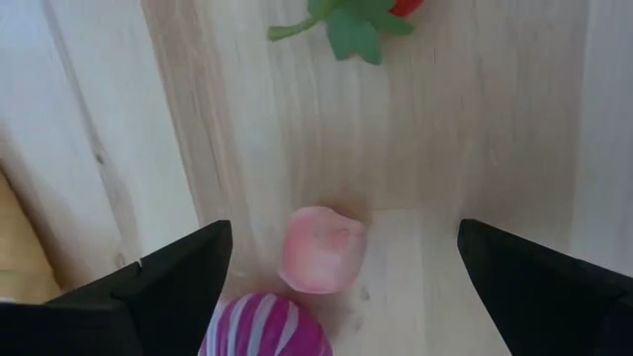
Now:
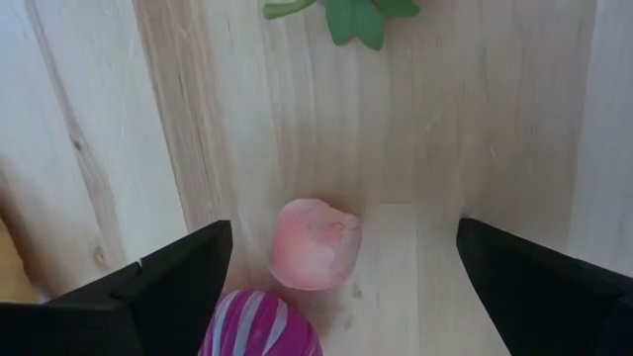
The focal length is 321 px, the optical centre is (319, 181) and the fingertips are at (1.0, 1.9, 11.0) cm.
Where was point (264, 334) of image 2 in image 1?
[276, 337]
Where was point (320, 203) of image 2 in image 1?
[327, 210]
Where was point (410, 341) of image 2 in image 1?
[417, 341]
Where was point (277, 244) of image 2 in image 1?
[287, 250]
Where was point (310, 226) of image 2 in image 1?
[317, 233]
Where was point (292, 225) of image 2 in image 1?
[301, 231]
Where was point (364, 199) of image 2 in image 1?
[369, 204]
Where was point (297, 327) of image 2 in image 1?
[307, 330]
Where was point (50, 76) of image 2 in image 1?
[75, 97]
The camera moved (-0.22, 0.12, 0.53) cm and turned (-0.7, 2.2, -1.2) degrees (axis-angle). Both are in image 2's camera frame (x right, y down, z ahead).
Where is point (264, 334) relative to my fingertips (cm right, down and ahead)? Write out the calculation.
In image 1: (276, 337)
Lens distortion: small
Without the rotation = (276, 337) rotated by (0.7, -2.2, 1.2) degrees = (260, 332)
Disparity in x = 260 − 264 = -4 px, too small to triangulate
Depth ≈ 10.6 cm
Right of the camera = (x − centre x) × depth ÷ focal length = (264 − 319) × 10.6 ÷ 321 = -1.8 cm
Down from the camera = (y − centre y) × depth ÷ focal length = (334 − 181) × 10.6 ÷ 321 = 5.1 cm
From the fingertips = (right, down, depth) − fingertips = (-1.8, 5.1, 10.6) − (1.0, 1.9, 11.0) = (-2.8, 3.2, -0.4) cm
Would closing now pinch that exact spot? no
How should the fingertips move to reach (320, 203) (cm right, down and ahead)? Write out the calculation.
In image 1: (327, 210)
Lens distortion: small
Without the rotation = (327, 210) rotated by (0.7, -2.2, 1.2) degrees = (314, 206)
Disparity in x = 314 − 320 = -6 px, too small to triangulate
Depth ≈ 11.1 cm
Right of the camera = (x − centre x) × depth ÷ focal length = (320 − 319) × 11.1 ÷ 321 = 0.0 cm
Down from the camera = (y − centre y) × depth ÷ focal length = (203 − 181) × 11.1 ÷ 321 = 0.8 cm
From the fingertips = (right, down, depth) − fingertips = (0.0, 0.8, 11.1) − (1.0, 1.9, 11.0) = (-1.0, -1.1, 0.1) cm
Would closing now pinch that exact spot? maybe
